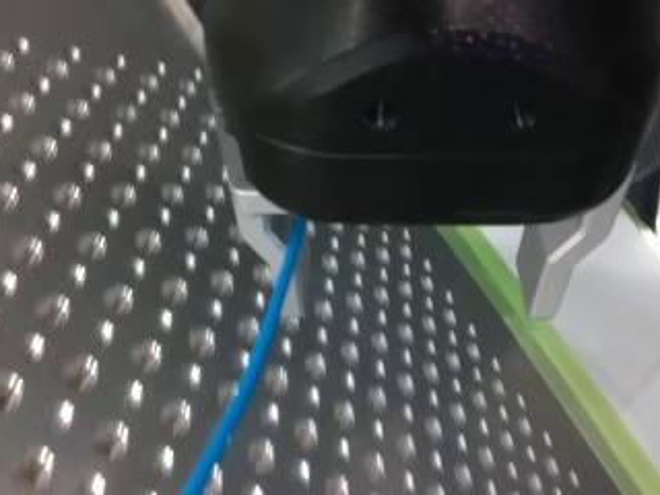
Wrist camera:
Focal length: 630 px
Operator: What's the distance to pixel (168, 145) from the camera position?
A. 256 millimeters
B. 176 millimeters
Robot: A
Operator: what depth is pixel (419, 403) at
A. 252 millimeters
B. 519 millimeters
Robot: A
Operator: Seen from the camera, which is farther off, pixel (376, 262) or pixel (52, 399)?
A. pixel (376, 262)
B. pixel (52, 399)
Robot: A
